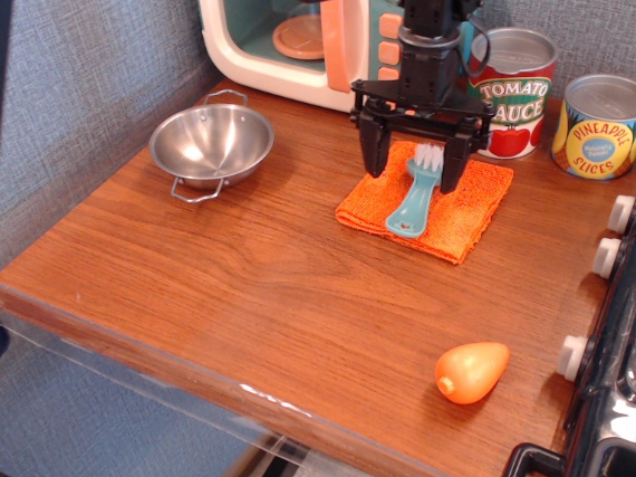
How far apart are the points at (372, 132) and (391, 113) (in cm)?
2.0
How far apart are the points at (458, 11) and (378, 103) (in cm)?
8.6
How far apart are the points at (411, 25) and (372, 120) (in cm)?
7.2
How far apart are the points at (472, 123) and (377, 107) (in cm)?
6.8
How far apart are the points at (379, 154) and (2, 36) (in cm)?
35.4
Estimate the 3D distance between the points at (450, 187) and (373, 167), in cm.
5.9
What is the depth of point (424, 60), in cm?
43.5
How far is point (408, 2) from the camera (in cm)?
41.8
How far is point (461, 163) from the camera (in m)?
0.468
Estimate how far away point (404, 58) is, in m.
0.439
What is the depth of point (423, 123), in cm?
47.1
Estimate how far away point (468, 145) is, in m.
0.458
